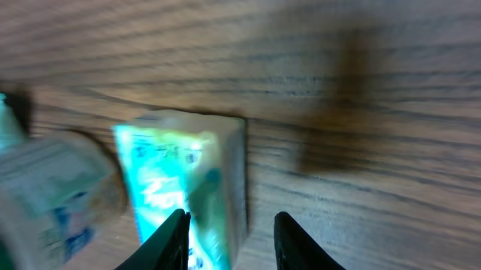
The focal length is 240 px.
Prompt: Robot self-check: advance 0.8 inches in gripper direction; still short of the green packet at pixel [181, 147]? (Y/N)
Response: N

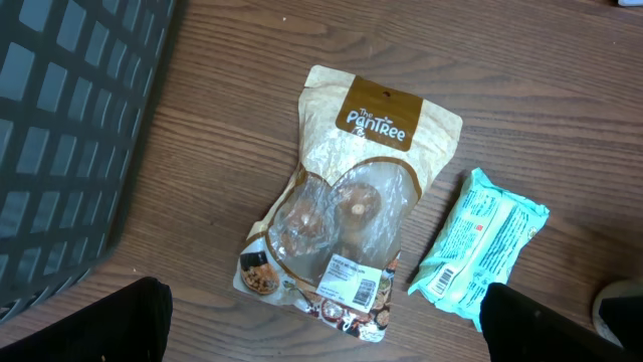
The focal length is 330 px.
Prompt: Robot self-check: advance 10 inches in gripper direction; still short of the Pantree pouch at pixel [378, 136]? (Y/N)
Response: N

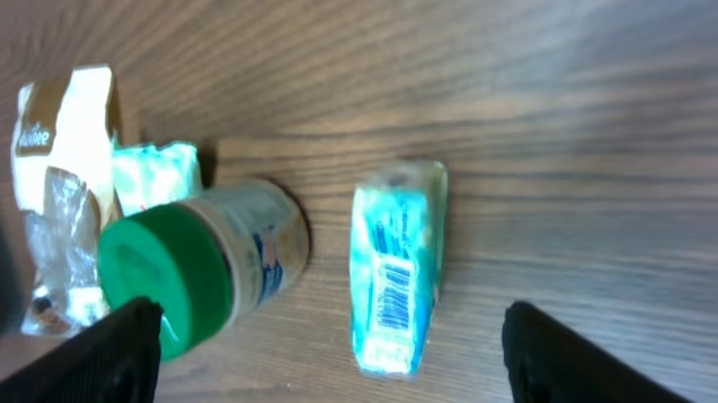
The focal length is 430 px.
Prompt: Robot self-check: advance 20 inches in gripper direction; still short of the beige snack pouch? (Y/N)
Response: N

